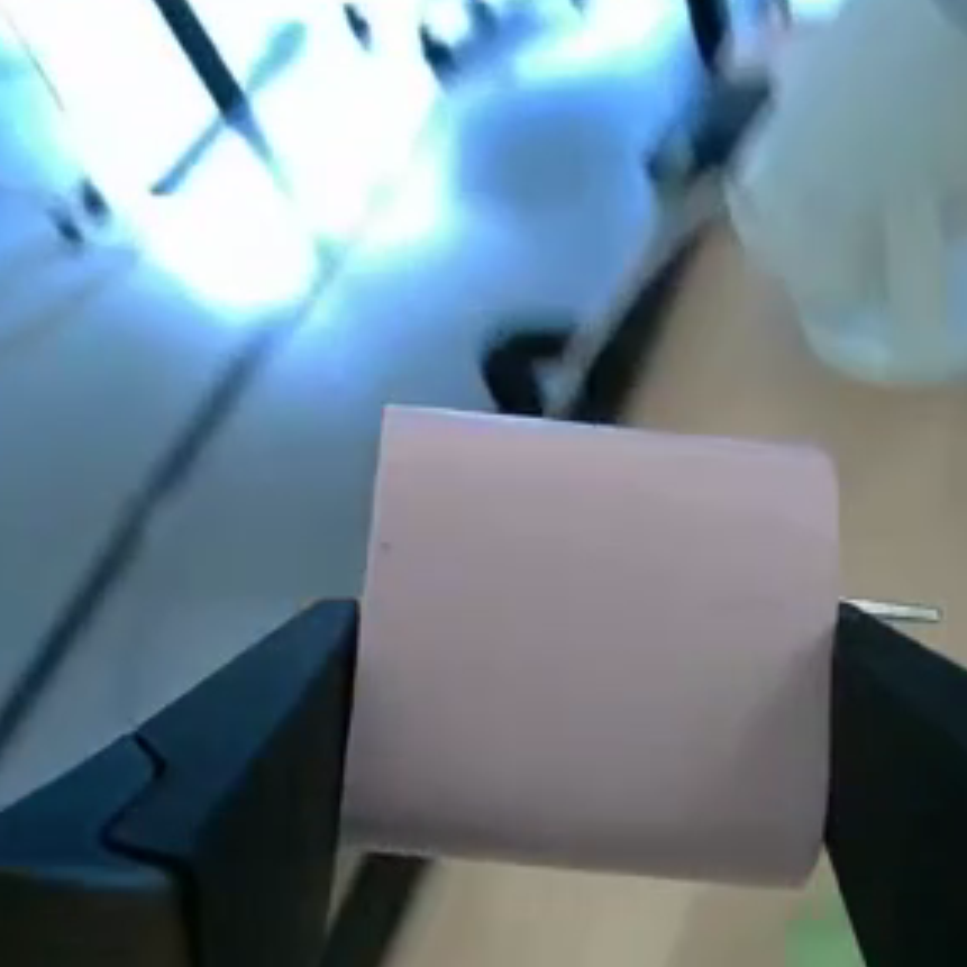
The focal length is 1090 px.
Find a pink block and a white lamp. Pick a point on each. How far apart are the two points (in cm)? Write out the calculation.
Pink block: pixel (601, 584), depth: about 10.0 cm
White lamp: pixel (945, 82), depth: about 37.1 cm
Gap across the image: about 20.5 cm
Depth gap = 37.1 - 10.0 = 27.1 cm
Distance = sqrt(gap across the image^2 + depth gap^2) = sqrt(20.5^2 + 27.1^2) = 34.0 cm
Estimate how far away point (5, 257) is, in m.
2.86
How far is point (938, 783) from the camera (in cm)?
7.7
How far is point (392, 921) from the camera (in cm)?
40.5
